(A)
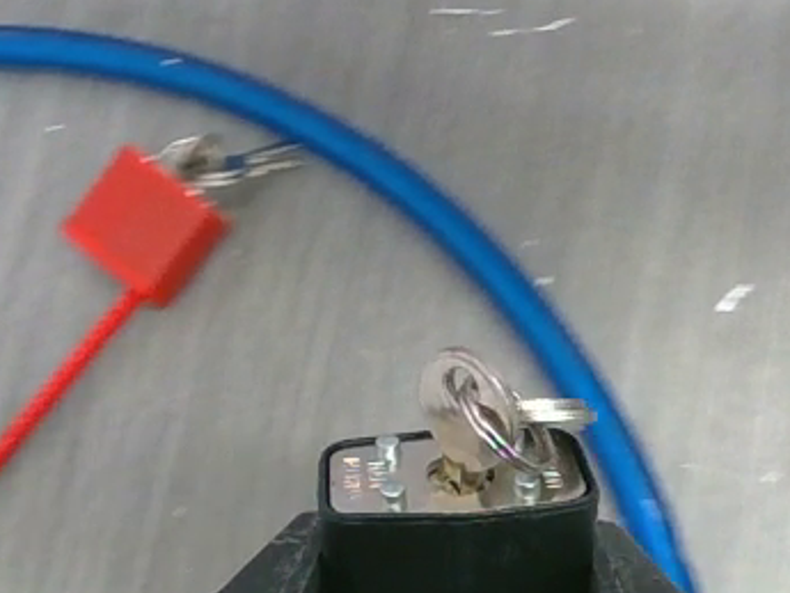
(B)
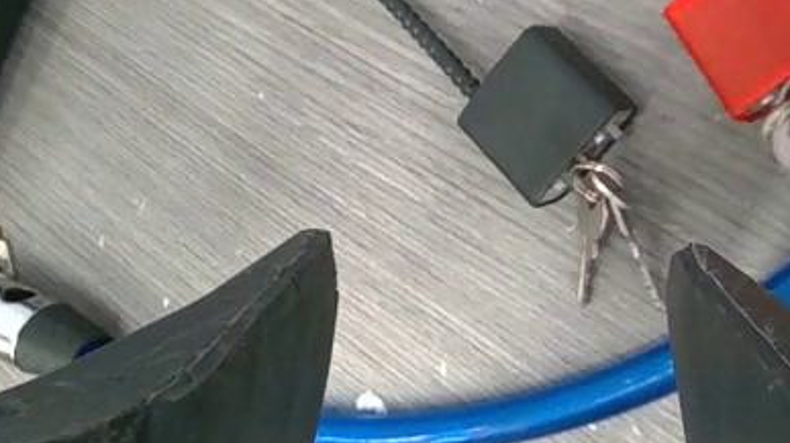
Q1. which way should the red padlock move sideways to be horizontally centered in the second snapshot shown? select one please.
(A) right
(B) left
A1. B

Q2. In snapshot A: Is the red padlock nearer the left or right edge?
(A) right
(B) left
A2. B

